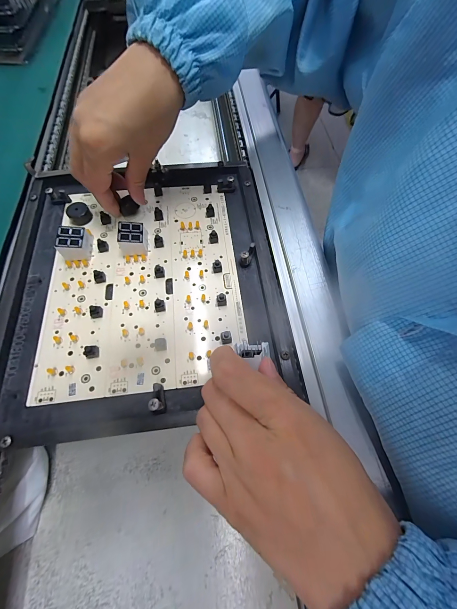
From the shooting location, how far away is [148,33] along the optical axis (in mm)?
174

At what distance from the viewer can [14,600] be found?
0.739 feet

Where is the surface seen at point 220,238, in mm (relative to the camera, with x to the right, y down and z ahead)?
(-8, -66, 266)

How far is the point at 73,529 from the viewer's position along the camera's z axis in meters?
0.248

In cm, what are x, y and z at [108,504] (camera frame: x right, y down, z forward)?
(-11.5, 19.3, 25.5)

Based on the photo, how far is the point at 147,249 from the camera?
0.843 ft

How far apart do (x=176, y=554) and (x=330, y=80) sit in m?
0.475

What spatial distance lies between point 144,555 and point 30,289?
10.29 inches

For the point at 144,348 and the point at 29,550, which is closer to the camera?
the point at 144,348

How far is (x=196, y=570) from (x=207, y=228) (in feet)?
1.037

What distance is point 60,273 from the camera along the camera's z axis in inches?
9.60

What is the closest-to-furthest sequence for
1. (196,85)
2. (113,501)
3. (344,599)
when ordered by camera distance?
(344,599) → (196,85) → (113,501)

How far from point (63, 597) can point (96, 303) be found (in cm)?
25.3

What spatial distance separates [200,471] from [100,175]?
221 millimetres

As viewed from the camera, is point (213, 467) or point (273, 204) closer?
point (213, 467)

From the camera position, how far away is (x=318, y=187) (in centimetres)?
136.2

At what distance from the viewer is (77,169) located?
22.1 cm

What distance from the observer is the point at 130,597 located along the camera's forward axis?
0.748ft

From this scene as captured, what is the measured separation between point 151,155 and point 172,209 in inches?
2.44

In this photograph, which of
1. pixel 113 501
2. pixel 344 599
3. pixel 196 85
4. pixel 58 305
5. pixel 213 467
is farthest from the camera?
pixel 113 501

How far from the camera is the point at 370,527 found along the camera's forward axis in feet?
0.361

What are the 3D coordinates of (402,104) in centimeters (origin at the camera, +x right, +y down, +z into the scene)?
(12.0, -13.8, 18.3)
